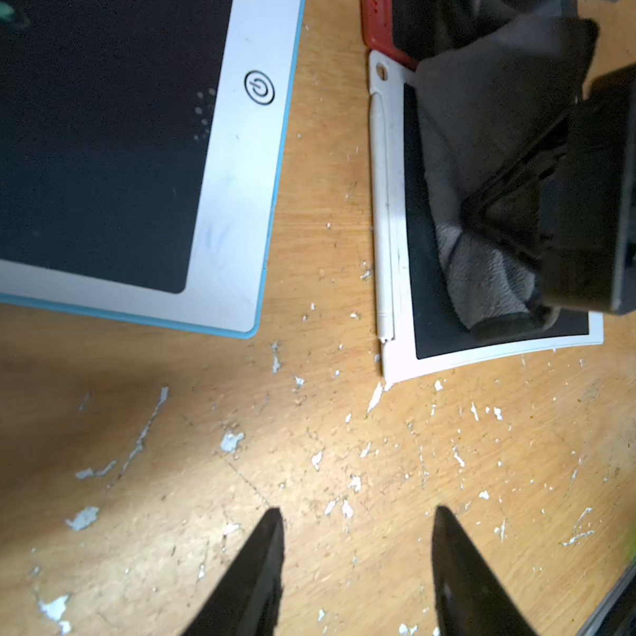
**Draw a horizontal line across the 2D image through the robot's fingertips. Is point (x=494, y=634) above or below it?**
Point (x=494, y=634) appears below the robot's fingertips in the 2D image.

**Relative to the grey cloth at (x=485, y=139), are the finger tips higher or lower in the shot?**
The finger tips are lower in the shot.

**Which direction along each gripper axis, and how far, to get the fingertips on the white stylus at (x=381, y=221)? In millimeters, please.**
It's 17 mm to the right, 48 mm up and 123 mm forward.

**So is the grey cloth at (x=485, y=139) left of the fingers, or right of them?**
For the grey cloth at (x=485, y=139), it's right.

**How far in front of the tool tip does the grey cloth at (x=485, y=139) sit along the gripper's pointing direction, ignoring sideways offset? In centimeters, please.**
13.1 cm in the pointing direction.

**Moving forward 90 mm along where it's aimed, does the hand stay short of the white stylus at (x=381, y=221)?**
Yes.

